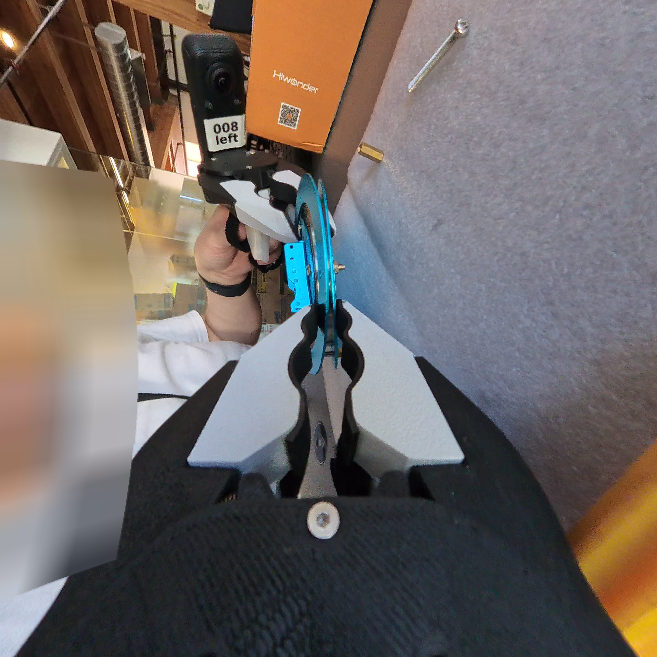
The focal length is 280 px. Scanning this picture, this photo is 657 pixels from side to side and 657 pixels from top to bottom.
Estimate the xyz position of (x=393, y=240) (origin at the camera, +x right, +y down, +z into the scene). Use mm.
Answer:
(37, -50, 158)

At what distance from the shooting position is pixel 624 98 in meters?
0.066

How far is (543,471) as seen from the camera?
0.246 ft

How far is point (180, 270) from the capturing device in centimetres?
256.0

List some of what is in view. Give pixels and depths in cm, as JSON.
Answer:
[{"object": "box", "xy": [302, 71], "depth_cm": 24.6}]

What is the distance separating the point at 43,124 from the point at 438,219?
19.835 feet

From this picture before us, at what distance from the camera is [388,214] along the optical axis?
0.167m

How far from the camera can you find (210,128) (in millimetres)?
253

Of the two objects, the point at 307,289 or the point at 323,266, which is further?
the point at 307,289

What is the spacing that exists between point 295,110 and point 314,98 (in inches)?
0.85

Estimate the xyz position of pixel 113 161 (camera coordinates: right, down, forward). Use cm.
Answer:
(-234.5, -182.0, 300.1)

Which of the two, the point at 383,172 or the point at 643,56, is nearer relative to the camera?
the point at 643,56

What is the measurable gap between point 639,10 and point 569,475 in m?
0.112

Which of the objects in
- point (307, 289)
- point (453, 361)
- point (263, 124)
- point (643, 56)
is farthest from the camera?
point (263, 124)

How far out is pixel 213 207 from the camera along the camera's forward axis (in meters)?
2.953

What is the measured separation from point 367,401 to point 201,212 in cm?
333.6

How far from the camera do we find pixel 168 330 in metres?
0.436

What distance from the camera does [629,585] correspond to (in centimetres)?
5.7
